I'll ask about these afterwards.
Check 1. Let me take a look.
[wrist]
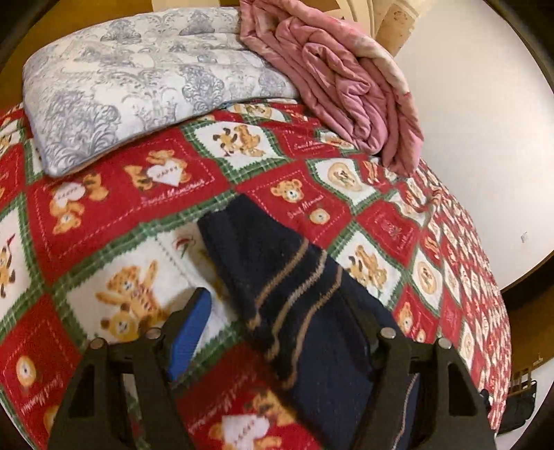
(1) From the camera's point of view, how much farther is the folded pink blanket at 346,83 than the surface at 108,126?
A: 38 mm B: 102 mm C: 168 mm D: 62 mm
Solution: C
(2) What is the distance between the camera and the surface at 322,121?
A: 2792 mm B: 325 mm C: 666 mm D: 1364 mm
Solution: B
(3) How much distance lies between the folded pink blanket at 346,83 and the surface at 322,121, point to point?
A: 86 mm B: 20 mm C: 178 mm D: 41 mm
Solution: A
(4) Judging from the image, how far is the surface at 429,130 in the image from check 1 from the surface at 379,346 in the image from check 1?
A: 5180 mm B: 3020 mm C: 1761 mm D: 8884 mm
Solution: C
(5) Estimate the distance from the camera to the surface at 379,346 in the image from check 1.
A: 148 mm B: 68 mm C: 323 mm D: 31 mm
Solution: B
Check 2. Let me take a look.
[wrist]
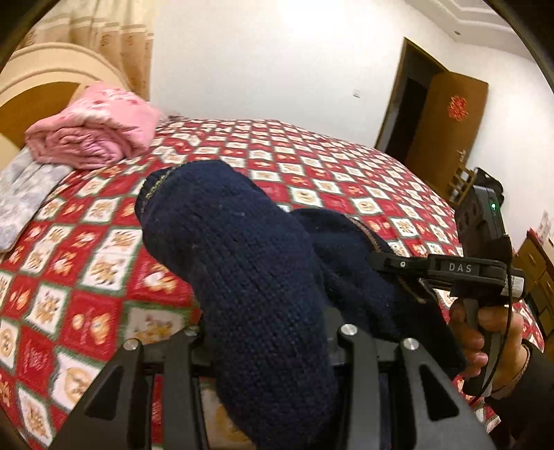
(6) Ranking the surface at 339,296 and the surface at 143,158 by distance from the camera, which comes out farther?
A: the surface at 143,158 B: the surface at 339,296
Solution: A
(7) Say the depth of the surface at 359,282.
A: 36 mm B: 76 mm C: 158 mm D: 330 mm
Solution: C
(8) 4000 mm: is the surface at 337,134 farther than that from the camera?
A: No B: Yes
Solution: A
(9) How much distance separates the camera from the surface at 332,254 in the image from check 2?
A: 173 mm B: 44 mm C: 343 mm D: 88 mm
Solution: A
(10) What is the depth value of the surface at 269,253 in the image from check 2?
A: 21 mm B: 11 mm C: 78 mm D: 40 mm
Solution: C
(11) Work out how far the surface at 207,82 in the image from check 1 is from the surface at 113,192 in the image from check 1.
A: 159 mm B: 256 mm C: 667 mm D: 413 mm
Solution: A
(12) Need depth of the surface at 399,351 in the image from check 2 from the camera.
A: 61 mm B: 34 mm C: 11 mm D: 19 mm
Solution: A
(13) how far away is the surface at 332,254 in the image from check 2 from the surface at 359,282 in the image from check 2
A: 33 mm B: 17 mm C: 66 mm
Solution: A
